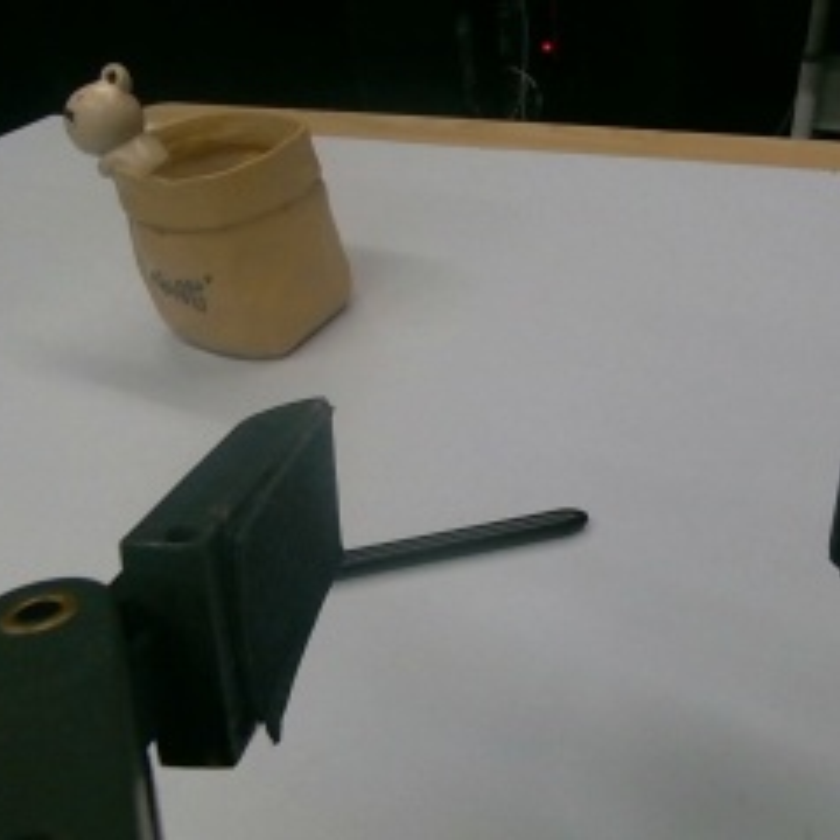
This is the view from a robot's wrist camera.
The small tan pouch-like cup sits 27.5cm from the camera.
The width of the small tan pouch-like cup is 7.5cm.
